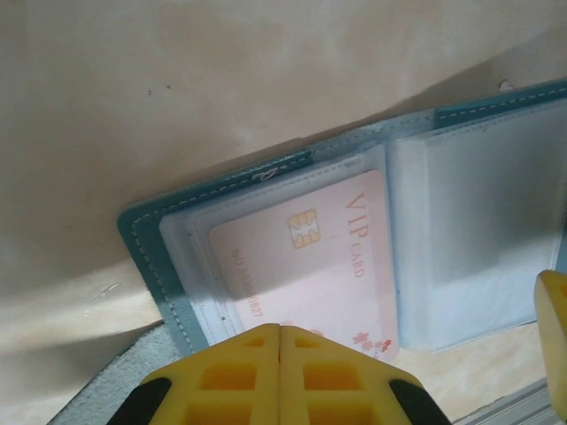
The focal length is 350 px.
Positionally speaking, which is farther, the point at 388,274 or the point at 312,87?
the point at 388,274

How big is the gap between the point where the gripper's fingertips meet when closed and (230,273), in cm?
2.4

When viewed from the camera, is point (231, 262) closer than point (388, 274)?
Yes

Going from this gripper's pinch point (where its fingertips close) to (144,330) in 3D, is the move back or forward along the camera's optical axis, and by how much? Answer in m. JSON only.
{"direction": "forward", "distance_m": 0.019}

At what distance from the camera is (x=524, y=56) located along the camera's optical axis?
119 mm

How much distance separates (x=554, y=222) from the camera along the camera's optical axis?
125 millimetres

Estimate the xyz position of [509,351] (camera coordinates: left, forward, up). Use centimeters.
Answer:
(-13.4, 19.9, -7.8)

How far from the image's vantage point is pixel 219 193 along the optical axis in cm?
9.7

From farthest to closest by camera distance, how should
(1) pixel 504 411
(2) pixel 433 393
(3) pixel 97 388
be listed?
(1) pixel 504 411 → (2) pixel 433 393 → (3) pixel 97 388

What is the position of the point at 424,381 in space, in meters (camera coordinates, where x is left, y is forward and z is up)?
(-0.077, 0.181, -0.087)

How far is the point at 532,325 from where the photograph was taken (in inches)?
7.69

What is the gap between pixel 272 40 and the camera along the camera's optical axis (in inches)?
3.55

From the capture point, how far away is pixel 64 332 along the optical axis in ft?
0.34

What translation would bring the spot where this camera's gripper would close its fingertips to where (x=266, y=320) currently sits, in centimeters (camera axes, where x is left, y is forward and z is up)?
(0.5, 2.0, 0.0)

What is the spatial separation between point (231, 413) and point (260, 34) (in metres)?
0.09

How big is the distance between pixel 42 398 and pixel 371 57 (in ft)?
0.48

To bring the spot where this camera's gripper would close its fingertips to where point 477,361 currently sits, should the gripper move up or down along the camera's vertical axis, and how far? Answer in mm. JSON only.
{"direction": "down", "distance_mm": 47}

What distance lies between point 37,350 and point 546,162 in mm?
170

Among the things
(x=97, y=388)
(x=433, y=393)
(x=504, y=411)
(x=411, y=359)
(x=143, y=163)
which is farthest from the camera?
(x=504, y=411)

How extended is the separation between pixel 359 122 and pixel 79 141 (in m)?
0.08

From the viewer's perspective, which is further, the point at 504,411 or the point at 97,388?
the point at 504,411

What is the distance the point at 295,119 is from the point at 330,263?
4.5 cm

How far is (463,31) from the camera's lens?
10.8 centimetres

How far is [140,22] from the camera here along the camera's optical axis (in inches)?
3.12

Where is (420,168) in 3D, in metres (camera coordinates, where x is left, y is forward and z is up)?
(-0.043, 0.104, 0.014)

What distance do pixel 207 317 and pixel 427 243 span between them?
7.6 centimetres

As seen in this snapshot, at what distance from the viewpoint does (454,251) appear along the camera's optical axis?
0.391 ft
